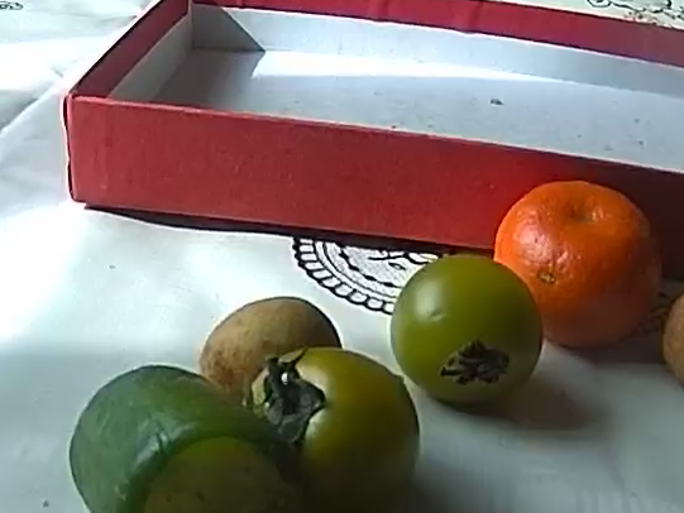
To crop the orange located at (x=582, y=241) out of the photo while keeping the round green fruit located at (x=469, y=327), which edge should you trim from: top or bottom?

top

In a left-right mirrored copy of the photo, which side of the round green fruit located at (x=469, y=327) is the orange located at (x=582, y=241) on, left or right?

left

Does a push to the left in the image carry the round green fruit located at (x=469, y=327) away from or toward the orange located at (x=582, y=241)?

away from

